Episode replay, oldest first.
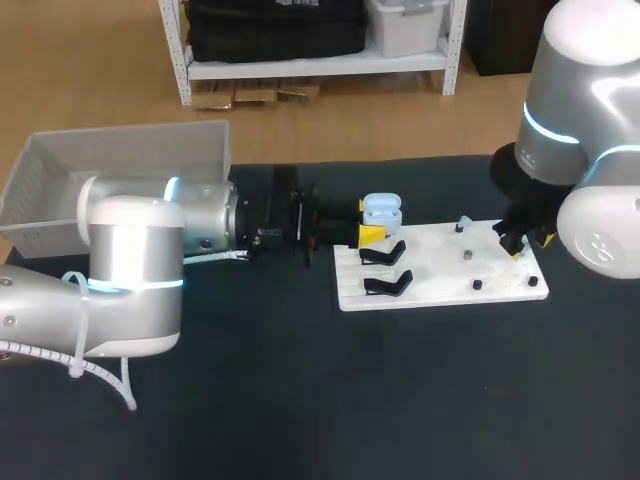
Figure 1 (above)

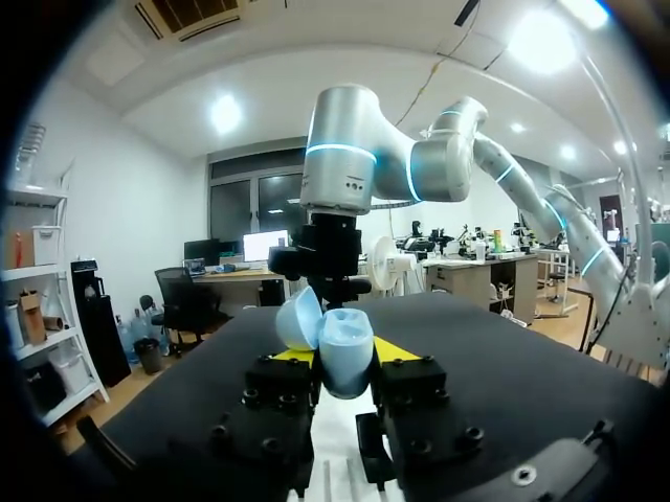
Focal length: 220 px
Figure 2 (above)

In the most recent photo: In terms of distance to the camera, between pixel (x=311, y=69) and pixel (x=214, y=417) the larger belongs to pixel (x=311, y=69).
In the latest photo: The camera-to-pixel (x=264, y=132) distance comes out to 243 centimeters.
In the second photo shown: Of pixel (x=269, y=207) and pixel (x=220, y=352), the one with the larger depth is pixel (x=269, y=207).
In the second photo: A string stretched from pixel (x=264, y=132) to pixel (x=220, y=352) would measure 287 centimeters.
